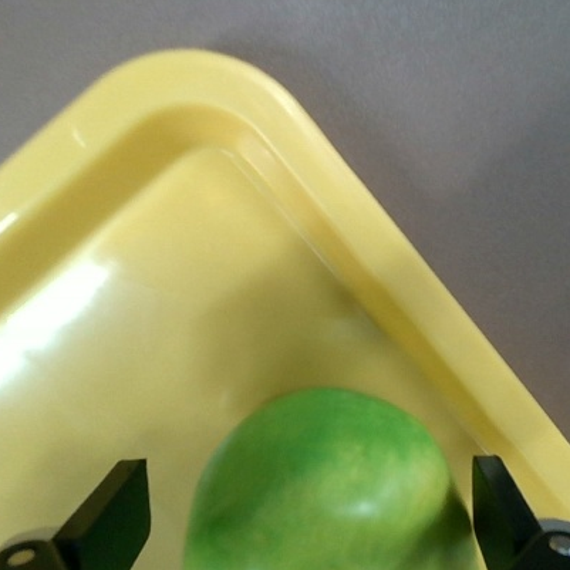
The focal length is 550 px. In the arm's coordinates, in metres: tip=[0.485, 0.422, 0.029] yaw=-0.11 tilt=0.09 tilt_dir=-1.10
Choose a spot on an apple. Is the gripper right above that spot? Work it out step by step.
Apple: pixel (331, 501)
Spot straight below the gripper: (311, 468)
Gap right in the image ≈ 0.005 m
Gap up in the image ≈ 0.012 m (as if seen from straight overhead; perspective puts the point's pixel below the landing spot)
Image right, in the arm's axes = (cos(yaw), sin(yaw)) = (cos(-0.11), sin(-0.11)) = (0.994, -0.110)
Image up, in the arm's axes = (-sin(yaw), cos(yaw)) = (0.110, 0.994)
Move = gap right × image right + gap up × image up = 0.005 × (0.994, -0.110) + 0.012 × (0.110, 0.994) = (0.006, 0.011) m
Goal = tip + move = (0.485, 0.422) + (0.006, 0.011) = (0.491, 0.433) m
Distance to move = √(0.006² + 0.011²) = 0.013 m
Lined up (within 0.02 m)? 0.013 < 0.02, so yes
